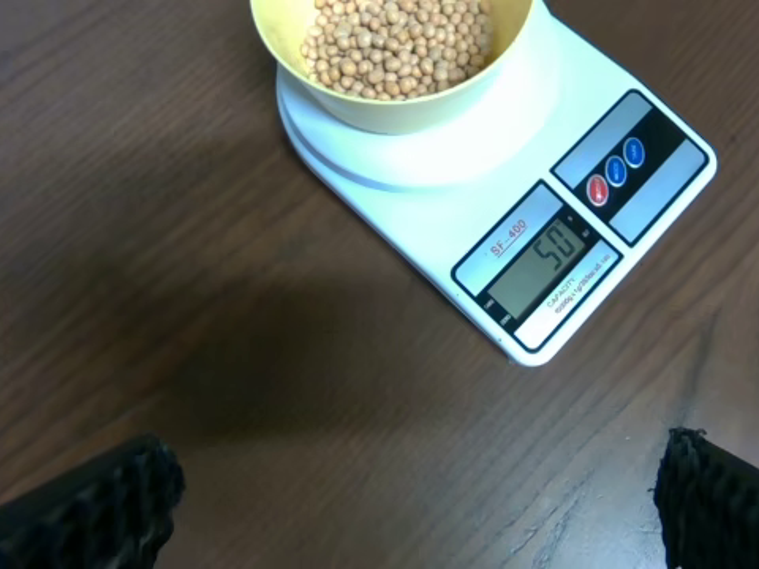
(1) Check whether the display at x=552, y=253 lies right of the TCP.
Solution: yes
(2) Check whether the bowl at x=285, y=30 lies right of the TCP.
Solution: no
(3) How far ahead along the tool axis is the display at x=552, y=253 from the TCP?
Solution: ~6.2 inches
